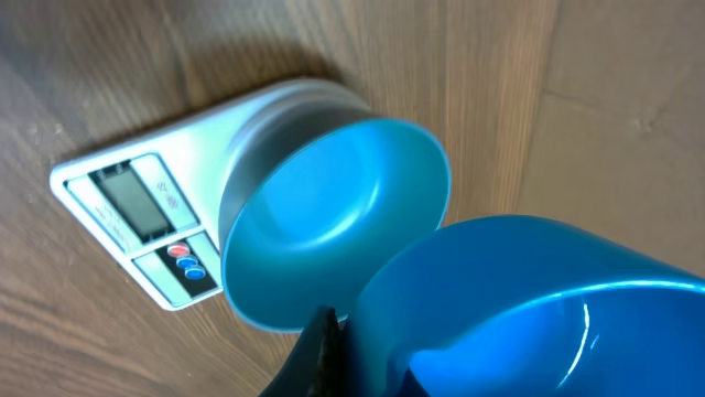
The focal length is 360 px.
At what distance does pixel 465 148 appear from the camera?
42.4 centimetres

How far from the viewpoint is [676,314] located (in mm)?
85

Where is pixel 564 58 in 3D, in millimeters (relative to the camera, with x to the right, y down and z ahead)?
(241, -160, 406)

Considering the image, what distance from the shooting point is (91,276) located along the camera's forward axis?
0.26m

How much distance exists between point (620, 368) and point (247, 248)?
0.707 ft

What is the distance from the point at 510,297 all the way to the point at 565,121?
463mm

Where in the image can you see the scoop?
(529, 309)

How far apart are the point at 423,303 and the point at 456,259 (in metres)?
0.01

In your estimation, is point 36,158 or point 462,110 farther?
point 462,110

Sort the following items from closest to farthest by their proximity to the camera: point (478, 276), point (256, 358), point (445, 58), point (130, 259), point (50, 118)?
1. point (478, 276)
2. point (50, 118)
3. point (130, 259)
4. point (445, 58)
5. point (256, 358)

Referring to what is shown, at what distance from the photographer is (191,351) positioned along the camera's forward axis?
1.183 feet

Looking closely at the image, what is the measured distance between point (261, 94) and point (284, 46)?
0.04m

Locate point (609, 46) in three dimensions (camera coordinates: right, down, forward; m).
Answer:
(0.261, -0.155, 0.361)

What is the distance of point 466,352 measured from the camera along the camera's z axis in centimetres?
10.6

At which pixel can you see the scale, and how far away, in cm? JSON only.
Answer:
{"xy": [133, 210], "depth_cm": 23.4}

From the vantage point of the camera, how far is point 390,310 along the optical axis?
0.253 feet

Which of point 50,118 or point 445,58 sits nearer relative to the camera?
point 50,118

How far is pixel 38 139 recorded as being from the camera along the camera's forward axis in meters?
0.20

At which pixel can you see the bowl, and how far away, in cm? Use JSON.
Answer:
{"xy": [332, 222], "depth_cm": 30.7}

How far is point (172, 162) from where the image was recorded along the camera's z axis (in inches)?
8.96
